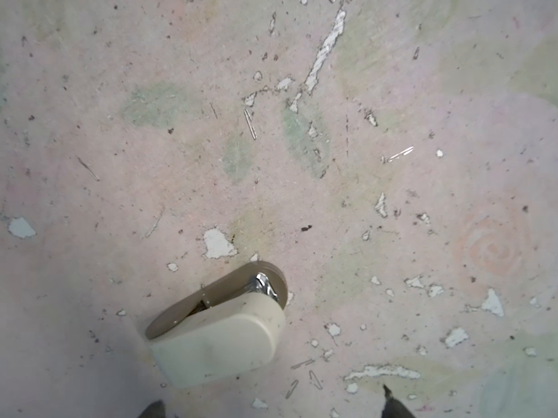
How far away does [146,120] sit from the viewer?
140 millimetres

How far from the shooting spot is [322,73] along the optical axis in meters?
0.140

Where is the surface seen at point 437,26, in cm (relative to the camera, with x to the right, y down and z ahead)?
(6.7, -7.1, 13.9)

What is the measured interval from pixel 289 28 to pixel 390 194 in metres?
0.082

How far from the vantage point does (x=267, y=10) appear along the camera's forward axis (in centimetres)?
13.6

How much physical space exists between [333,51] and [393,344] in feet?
0.446

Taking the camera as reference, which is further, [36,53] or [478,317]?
[478,317]

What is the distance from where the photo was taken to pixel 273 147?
143 mm

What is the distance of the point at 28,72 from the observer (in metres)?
0.136

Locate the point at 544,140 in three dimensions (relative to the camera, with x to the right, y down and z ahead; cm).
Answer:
(12.1, -2.9, 14.6)

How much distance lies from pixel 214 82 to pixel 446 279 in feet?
0.465

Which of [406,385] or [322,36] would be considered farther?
[406,385]

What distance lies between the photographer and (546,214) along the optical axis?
5.94 inches

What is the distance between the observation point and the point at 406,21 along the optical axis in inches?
5.45

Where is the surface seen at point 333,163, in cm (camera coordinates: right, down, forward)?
(2.5, -1.9, 14.5)

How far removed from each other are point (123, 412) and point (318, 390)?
107mm

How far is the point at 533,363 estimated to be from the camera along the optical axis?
161 millimetres

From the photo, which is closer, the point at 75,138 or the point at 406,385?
the point at 75,138

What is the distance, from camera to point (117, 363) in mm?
155

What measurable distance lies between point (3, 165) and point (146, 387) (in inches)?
4.84

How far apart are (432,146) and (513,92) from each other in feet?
0.131
